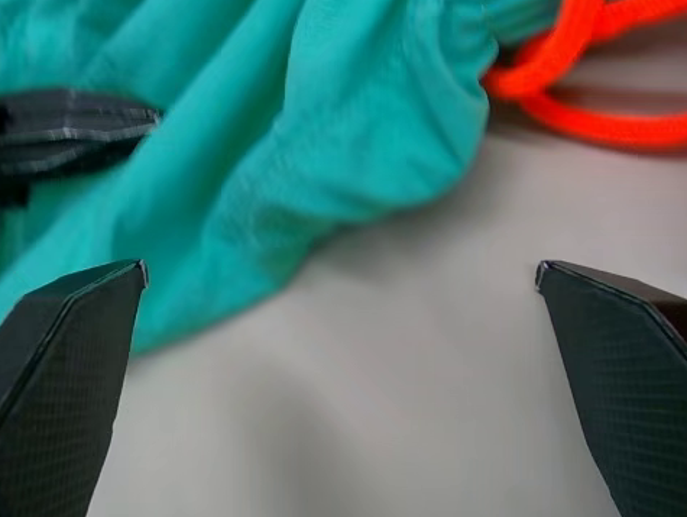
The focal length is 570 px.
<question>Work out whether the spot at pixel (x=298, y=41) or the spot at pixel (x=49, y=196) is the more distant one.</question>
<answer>The spot at pixel (x=49, y=196)</answer>
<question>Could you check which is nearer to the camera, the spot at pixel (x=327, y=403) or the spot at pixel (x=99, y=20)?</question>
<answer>The spot at pixel (x=327, y=403)</answer>
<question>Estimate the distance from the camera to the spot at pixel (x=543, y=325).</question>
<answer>~105 millimeters</answer>
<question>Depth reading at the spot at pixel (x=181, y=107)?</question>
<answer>~146 millimeters</answer>
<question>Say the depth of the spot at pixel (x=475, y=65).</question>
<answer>~103 millimeters</answer>
